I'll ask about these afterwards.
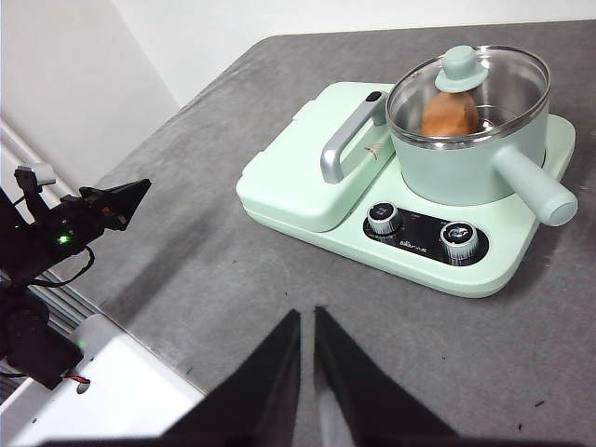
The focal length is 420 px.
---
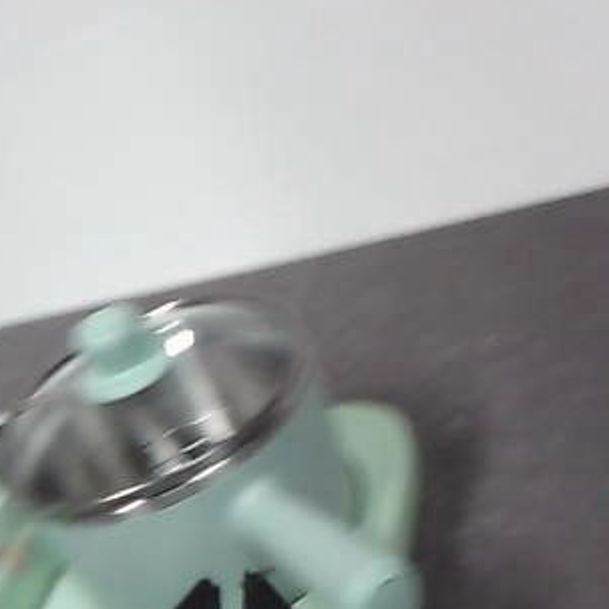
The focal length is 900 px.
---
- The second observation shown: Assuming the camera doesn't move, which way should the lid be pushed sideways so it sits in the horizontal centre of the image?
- right
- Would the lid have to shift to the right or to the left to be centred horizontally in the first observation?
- left
